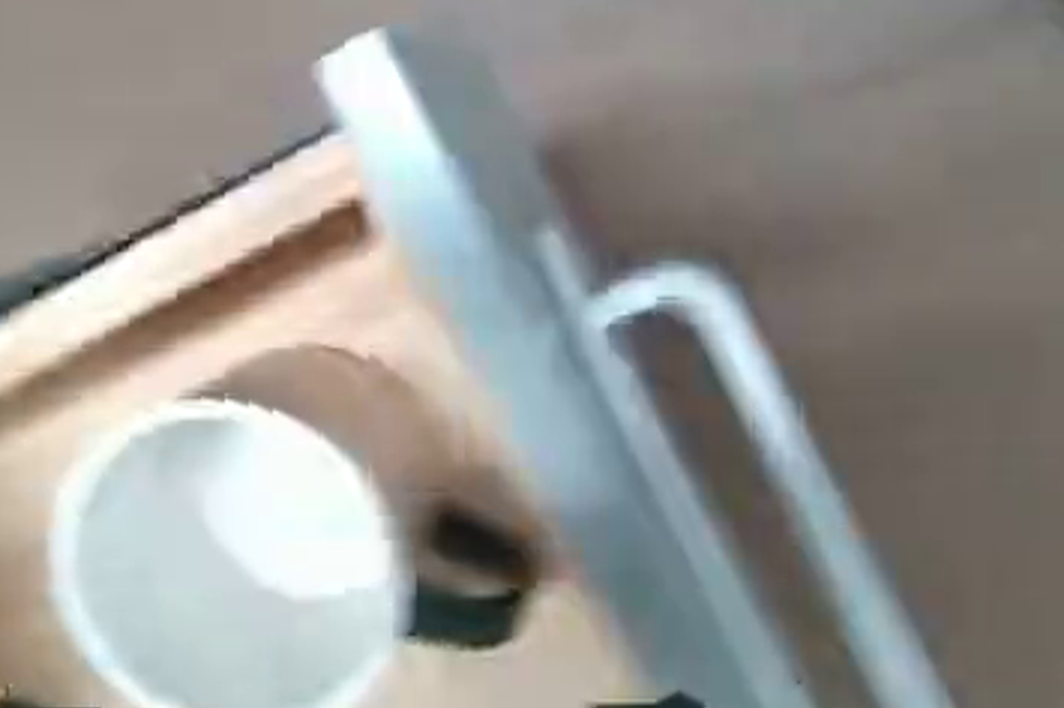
the cup @ 259,535 width: 12.1 centimetres
depth at the cup @ 259,535: 36.8 centimetres
